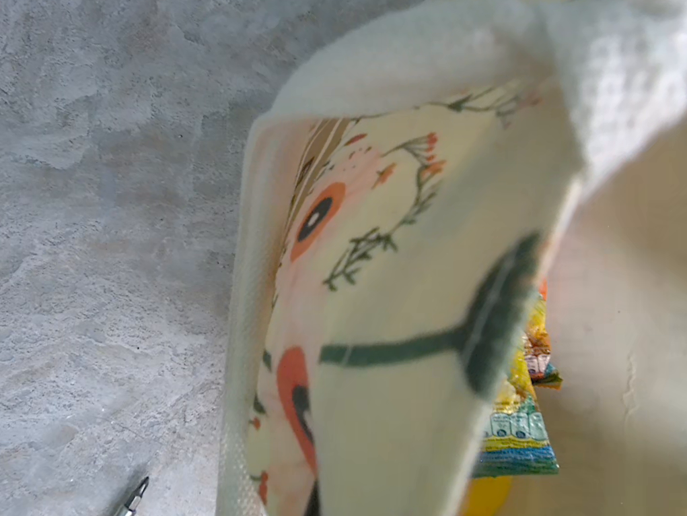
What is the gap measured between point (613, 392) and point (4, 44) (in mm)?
433

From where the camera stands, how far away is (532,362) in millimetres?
278

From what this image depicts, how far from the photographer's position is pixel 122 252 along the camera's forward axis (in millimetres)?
290

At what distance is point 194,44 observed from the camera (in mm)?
331

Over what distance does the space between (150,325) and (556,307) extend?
0.854ft

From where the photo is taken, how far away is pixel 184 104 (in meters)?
0.321

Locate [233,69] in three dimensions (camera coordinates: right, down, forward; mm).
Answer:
(-85, -136, 339)

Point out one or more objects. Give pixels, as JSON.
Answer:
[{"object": "white woven handle", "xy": [468, 41]}]

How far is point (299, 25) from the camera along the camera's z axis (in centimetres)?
36.8

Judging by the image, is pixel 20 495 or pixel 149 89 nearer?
pixel 20 495

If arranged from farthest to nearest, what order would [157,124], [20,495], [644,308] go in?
[157,124]
[644,308]
[20,495]

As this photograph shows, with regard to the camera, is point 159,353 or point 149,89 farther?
point 149,89

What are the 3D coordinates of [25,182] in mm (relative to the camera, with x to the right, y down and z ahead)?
(-198, -44, 275)

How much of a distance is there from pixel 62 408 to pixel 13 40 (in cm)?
22.2

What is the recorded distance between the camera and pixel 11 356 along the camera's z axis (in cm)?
25.9

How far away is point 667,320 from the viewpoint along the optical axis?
273mm

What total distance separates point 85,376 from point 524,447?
24.9 centimetres

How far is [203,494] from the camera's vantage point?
0.940ft
